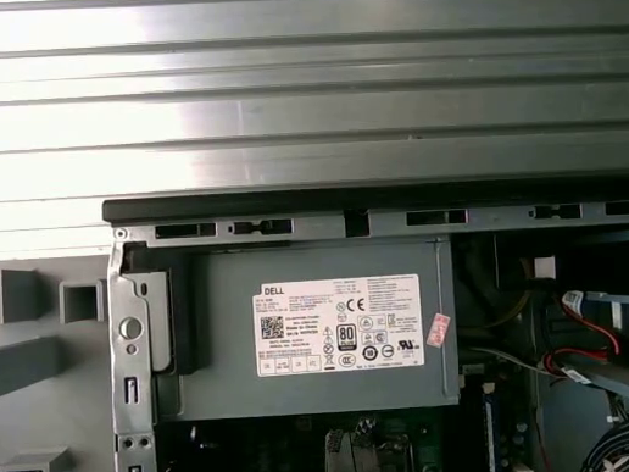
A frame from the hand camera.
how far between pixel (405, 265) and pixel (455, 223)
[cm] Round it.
3 cm
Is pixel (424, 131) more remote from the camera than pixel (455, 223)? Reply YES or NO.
YES
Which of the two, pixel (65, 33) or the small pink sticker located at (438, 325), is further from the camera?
pixel (65, 33)
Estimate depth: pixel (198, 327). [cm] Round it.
22 cm
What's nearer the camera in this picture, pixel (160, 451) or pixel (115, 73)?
pixel (160, 451)
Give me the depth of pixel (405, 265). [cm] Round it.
22 cm
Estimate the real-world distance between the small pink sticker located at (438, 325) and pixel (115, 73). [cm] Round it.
32 cm
